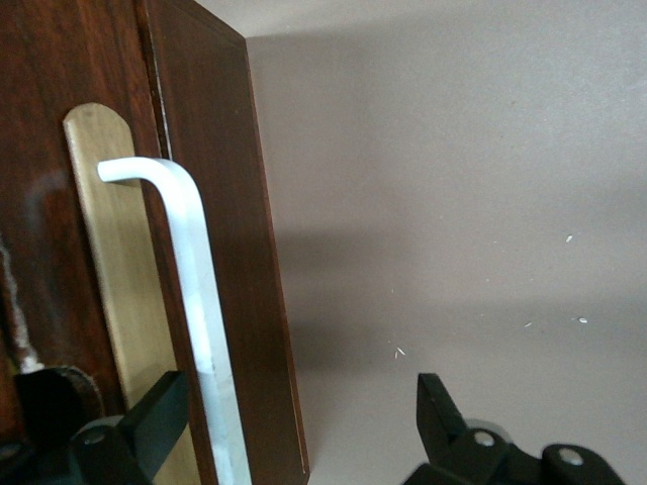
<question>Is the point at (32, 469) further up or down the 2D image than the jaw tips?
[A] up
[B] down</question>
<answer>[B]</answer>
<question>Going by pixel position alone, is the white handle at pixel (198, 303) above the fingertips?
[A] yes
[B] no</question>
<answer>[A]</answer>
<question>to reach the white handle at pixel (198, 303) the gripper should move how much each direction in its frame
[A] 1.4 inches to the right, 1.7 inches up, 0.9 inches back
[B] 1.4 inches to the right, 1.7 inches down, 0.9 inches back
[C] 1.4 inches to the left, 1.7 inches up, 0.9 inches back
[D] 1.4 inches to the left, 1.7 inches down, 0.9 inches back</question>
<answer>[C]</answer>
